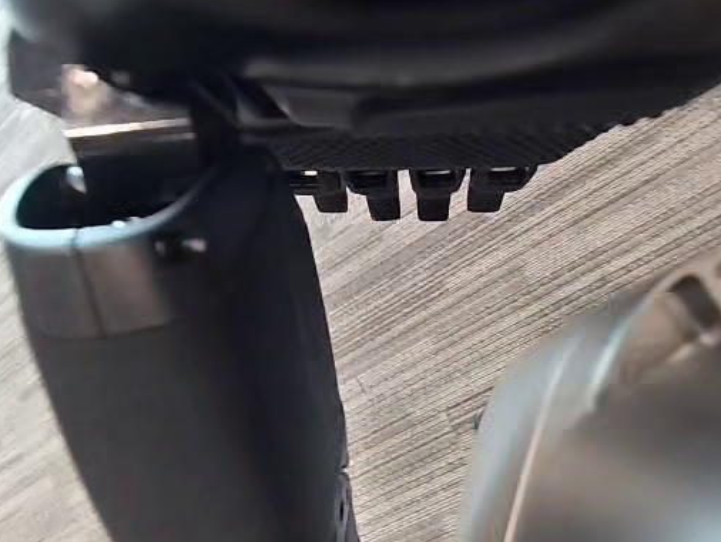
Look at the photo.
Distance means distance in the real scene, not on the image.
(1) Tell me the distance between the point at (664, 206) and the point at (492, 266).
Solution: Approximately 22.2 centimetres.
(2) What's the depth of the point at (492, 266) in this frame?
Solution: Its depth is about 58.7 centimetres.
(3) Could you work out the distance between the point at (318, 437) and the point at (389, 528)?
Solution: 60.9 centimetres
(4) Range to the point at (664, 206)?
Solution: It's roughly 51.0 centimetres from the lens.
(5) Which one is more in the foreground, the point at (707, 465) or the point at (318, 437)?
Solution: the point at (318, 437)
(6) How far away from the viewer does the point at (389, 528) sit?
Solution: It's 57.4 centimetres away.
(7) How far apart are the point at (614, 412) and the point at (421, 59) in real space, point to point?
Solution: It comes to 11.7 centimetres.
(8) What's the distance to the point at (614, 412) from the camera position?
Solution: Depth: 11.5 centimetres.
